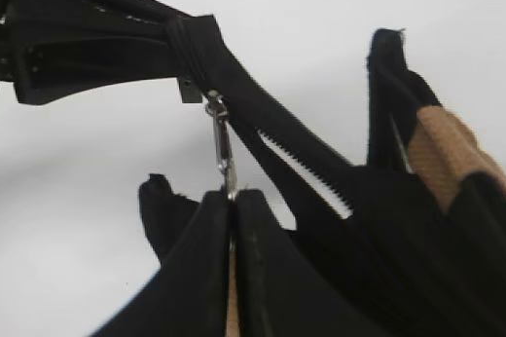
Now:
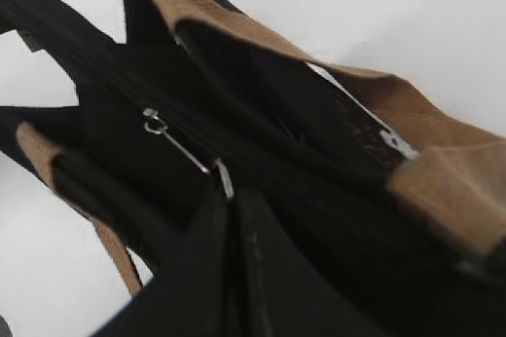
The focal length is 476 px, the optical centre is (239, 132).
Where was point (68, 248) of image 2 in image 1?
[119, 293]
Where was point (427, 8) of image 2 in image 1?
out of view
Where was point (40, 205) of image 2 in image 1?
[93, 229]
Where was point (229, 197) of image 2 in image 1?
on the gripper
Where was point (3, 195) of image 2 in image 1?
[50, 203]
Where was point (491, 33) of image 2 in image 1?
out of view
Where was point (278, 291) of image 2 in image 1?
on the gripper
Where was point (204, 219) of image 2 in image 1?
on the gripper
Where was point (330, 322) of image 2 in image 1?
on the gripper
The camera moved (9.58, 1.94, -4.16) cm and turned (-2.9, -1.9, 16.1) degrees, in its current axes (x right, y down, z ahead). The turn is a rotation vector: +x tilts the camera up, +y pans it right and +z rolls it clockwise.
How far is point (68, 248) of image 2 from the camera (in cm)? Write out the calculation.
Same point in image 1: (119, 293)
Lens distortion: small
With the camera's turn undone = (119, 293) rotated by (2.9, 1.9, -16.1) degrees = (182, 290)
Shift in x = 182 - 68 = 114 px
Pixels from centre = 182 - 239 = -57 px
Depth = (focal length · move right - pixels from centre · move ahead) / shift = (476 · 9.58 - (-57) · (-4.16)) / 114 = (4560.08 - 237.12) / 114 = 4322.96 / 114 = 37.9 cm
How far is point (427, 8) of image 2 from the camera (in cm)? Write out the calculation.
Same point in image 1: out of view, so can't triangulate
Estimated depth ≈ 32.3 cm
